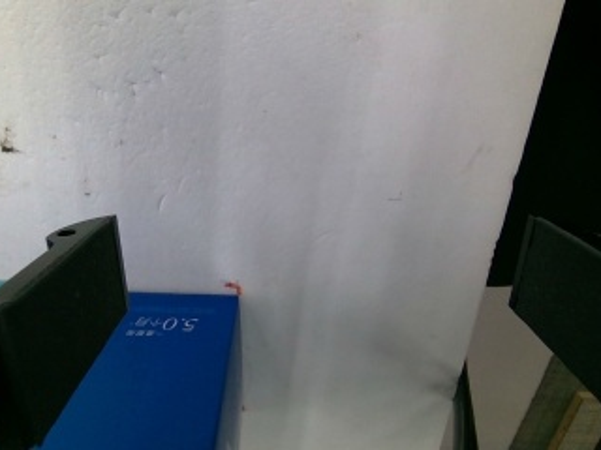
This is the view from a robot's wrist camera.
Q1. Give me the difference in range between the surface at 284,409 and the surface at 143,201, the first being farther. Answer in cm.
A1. 6.5

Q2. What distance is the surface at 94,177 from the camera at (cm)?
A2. 20.3

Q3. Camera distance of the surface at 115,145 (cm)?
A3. 19.7

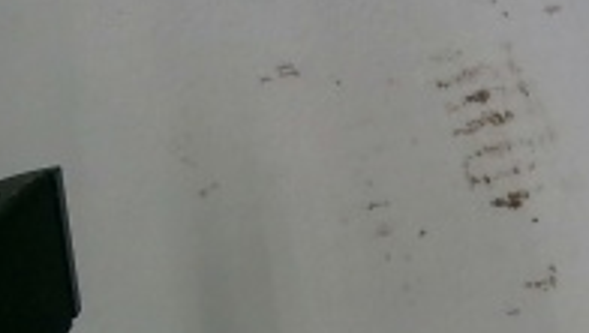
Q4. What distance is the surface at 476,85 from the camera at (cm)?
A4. 27.3

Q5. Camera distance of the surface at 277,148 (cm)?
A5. 25.4

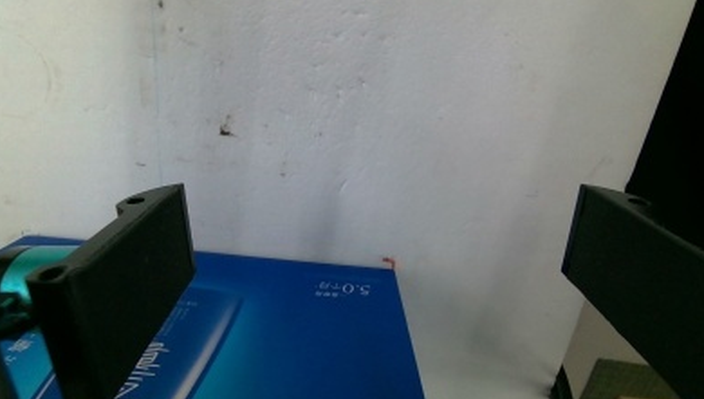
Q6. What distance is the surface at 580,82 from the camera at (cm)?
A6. 23.2

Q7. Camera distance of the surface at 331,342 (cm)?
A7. 19.5

